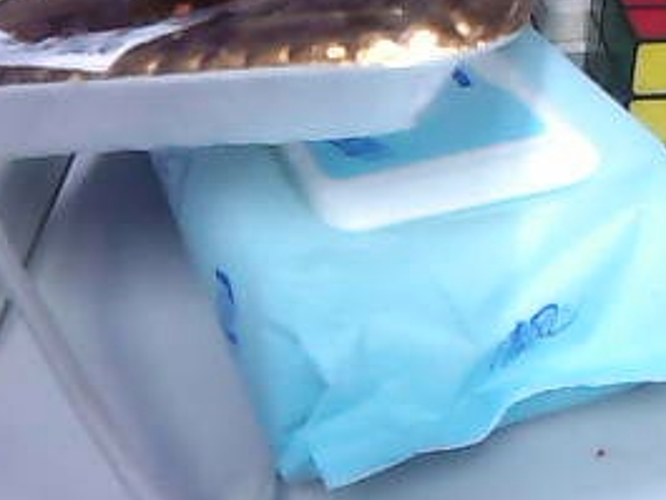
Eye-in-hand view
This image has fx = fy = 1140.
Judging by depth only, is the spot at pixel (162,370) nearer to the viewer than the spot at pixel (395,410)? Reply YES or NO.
NO
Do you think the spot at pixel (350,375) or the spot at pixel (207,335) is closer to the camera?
the spot at pixel (350,375)
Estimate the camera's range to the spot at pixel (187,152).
about 29.2 cm
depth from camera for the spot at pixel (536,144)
about 28.1 cm
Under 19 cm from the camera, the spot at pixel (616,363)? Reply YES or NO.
NO
